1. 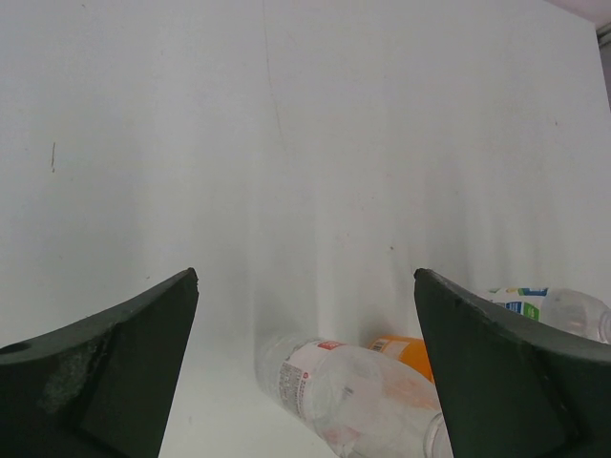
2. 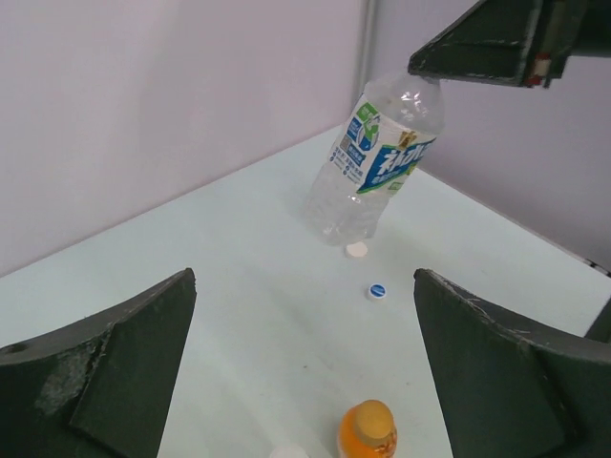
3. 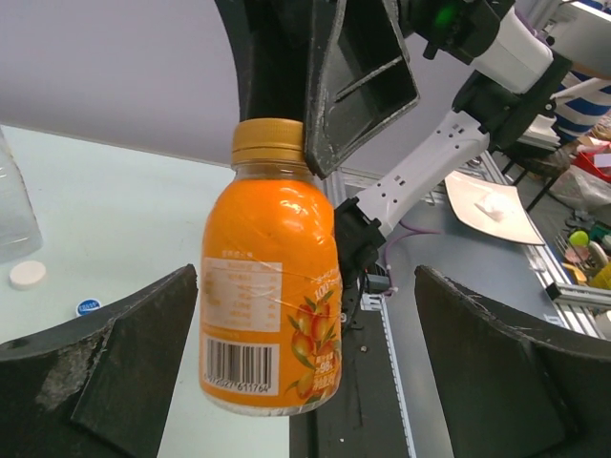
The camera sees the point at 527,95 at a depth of 45 centimetres.
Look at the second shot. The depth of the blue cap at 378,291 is 61 centimetres.
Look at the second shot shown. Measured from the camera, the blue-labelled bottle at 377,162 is 31 centimetres away.
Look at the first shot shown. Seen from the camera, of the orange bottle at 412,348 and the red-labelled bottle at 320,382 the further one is the orange bottle.
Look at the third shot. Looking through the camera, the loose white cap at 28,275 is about 48 centimetres away.
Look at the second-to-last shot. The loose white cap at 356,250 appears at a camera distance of 69 centimetres.
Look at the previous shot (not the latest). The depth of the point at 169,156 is 72 centimetres.
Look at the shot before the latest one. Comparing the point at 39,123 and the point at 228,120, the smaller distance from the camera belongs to the point at 39,123.
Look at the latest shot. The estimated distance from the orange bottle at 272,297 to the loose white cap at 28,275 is 49 centimetres.
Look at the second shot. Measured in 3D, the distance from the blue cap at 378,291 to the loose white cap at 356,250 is 10 centimetres.
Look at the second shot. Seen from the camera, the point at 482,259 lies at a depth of 69 centimetres.
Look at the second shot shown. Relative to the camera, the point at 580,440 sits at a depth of 6 centimetres.
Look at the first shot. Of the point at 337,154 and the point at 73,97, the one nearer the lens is the point at 73,97.
